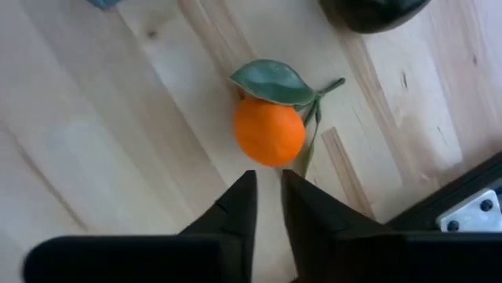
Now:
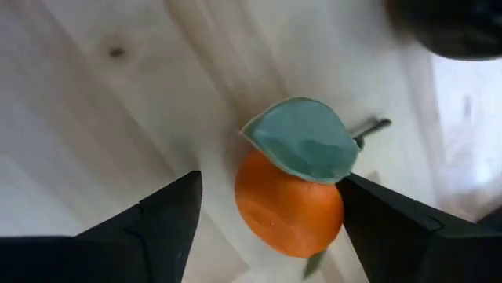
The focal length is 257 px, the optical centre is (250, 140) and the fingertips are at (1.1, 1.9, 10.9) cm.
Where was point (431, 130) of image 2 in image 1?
[376, 97]
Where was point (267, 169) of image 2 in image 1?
[250, 102]
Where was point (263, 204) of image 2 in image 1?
[251, 128]
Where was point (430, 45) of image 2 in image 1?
[355, 23]
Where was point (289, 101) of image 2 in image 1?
[259, 61]
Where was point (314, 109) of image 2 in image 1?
[275, 65]
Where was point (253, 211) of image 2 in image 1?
[246, 137]
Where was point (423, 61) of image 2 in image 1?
[359, 43]
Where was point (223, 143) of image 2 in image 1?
[219, 97]
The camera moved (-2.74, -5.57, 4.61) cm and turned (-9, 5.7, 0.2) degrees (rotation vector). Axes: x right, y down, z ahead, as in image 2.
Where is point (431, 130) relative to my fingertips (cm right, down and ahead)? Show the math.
In image 1: (376, 97)
Lens distortion: small
With the camera's turn undone = (376, 97) rotated by (9, -5.7, -0.2) degrees = (350, 56)
Disparity in x = 350 - 431 = -81 px
Pixels from centre = 350 - 250 = 100 px
Depth = (focal length * move right - pixels from centre * move ahead) / disparity = (257 * (-2.74) - 100 * 4.61) / (-81) = (-704.18 - 461) / (-81) = -1165.18 / (-81) = 14.4 cm
Right of the camera = (x - centre x) * depth / focal length = (431 - 250) * 14.4 / 257 = 10.1 cm
Down from the camera = (y - centre y) * depth / focal length = (130 - 140) * 14.4 / 257 = -0.6 cm
From the fingertips = (right, down, depth) - fingertips = (10.1, -0.6, 14.4) - (1.1, 1.9, 10.9) = (9.0, -2.5, 3.5) cm
Between the fingers? no
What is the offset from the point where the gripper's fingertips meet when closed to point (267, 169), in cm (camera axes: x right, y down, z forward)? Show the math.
In image 1: (250, 102)
Lens distortion: small
With the camera's turn undone = (250, 102) rotated by (9, -5.7, -0.2) degrees = (224, 59)
Disparity in y = 59 - 169 = -110 px
Pixels from centre = 59 - 140 = -81 px
Depth = (focal length * move down - pixels from centre * move ahead) / disparity = (257 * (-5.57) - (-81) * 4.61) / (-110) = (-1431.49 - (-373.41)) / (-110) = -1058.08 / (-110) = 9.6 cm
Right of the camera = (x - centre x) * depth / focal length = (267 - 250) * 9.6 / 257 = 0.6 cm
Down from the camera = (y - centre y) * depth / focal length = (169 - 140) * 9.6 / 257 = 1.1 cm
From the fingertips = (right, down, depth) - fingertips = (0.6, 1.1, 9.6) - (1.1, 1.9, 10.9) = (-0.5, -0.8, -1.3) cm
Between the fingers? maybe
